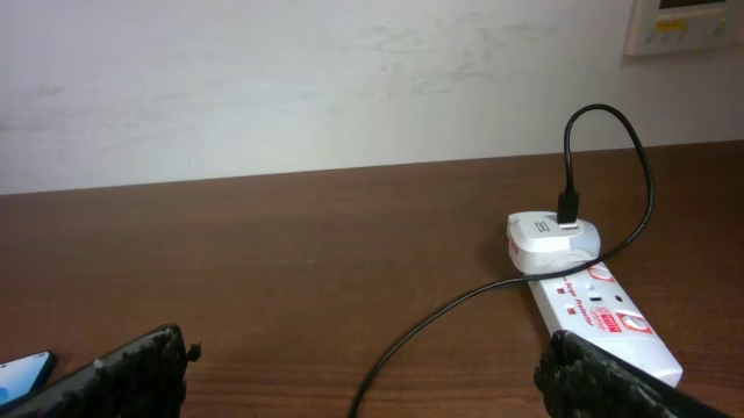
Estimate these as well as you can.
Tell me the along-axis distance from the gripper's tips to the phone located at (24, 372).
about 15.1 centimeters
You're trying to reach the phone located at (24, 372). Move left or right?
left
